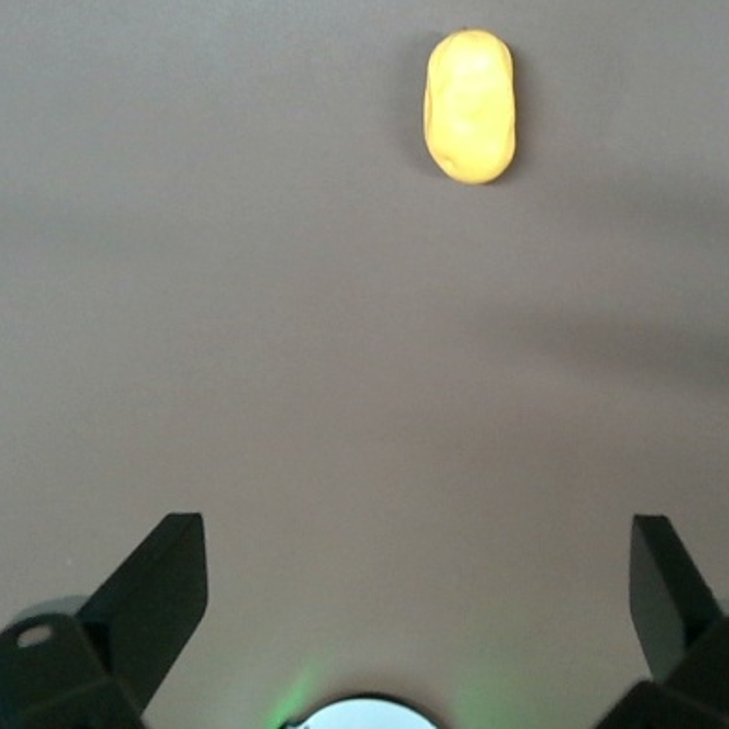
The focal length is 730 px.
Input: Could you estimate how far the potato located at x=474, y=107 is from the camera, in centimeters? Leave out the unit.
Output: 41.1
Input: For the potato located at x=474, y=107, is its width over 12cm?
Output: No.
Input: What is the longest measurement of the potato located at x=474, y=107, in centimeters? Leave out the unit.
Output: 9.0
